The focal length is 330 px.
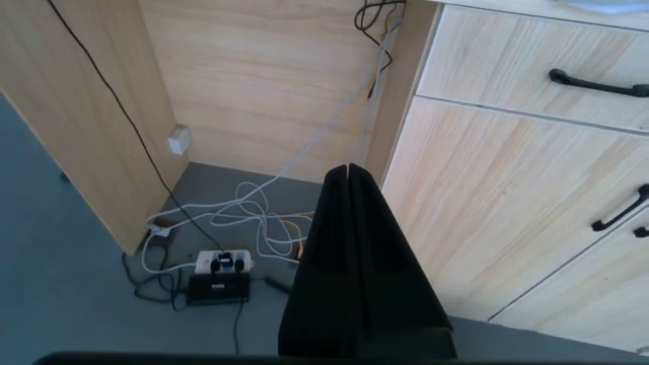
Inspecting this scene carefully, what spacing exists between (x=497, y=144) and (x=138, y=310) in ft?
3.54

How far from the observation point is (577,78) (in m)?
0.43

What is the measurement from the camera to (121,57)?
2.941ft

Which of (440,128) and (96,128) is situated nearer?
(440,128)

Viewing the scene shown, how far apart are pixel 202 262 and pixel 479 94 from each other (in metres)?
0.96

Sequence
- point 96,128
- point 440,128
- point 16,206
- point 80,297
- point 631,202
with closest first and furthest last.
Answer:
point 440,128 < point 631,202 < point 96,128 < point 80,297 < point 16,206

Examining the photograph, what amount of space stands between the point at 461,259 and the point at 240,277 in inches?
26.51

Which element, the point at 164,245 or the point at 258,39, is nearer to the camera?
the point at 258,39

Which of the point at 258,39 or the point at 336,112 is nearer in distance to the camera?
the point at 258,39

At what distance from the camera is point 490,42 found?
421 mm

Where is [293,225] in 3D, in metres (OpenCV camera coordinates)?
(-0.133, 0.129, 1.246)

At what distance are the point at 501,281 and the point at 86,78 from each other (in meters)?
1.14

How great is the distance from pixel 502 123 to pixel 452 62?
0.419 ft

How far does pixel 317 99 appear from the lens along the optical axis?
1075 millimetres

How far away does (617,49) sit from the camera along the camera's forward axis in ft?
1.33

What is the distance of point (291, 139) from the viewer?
1220mm

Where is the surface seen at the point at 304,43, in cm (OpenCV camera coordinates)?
(-7.0, -41.3, 94.0)

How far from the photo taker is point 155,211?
1.20 metres

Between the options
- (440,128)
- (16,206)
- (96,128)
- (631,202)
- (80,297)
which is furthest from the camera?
(16,206)

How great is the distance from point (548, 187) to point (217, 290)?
3.024ft

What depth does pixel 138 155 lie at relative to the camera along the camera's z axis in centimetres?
104.7

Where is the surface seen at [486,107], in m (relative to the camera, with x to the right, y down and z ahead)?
(0.224, -0.119, 0.485)

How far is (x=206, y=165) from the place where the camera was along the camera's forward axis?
1.39 meters
